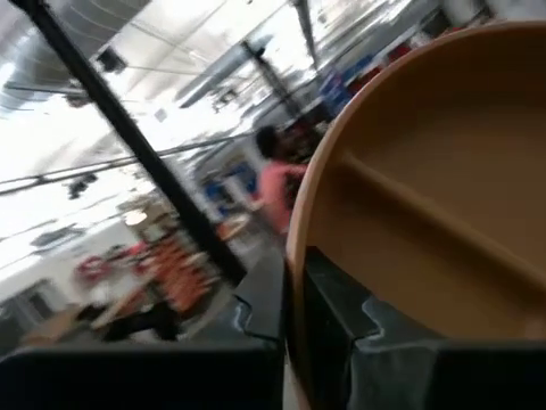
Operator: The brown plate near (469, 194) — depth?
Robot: 5.6 inches
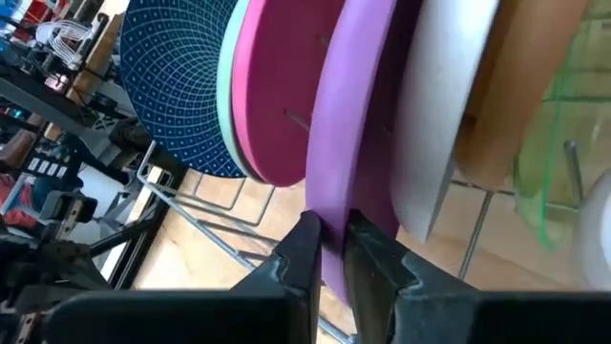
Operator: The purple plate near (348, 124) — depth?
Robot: 3.4 inches
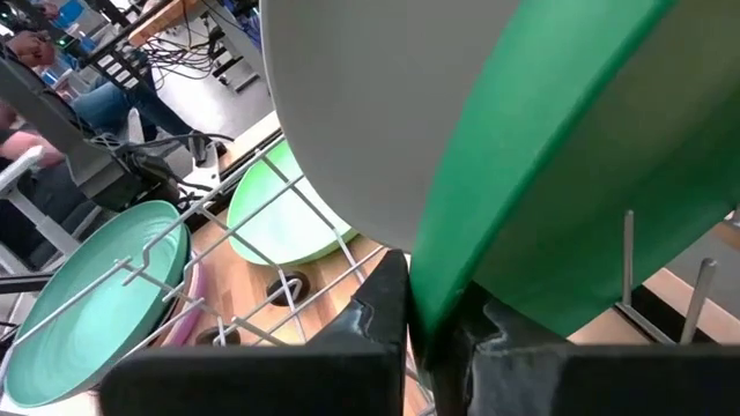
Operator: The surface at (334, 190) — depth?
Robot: 8.0 inches
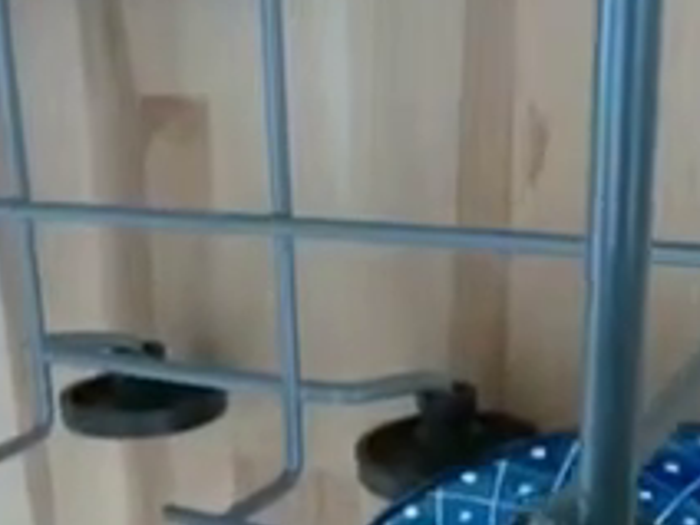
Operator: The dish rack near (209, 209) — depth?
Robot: 12.0 inches
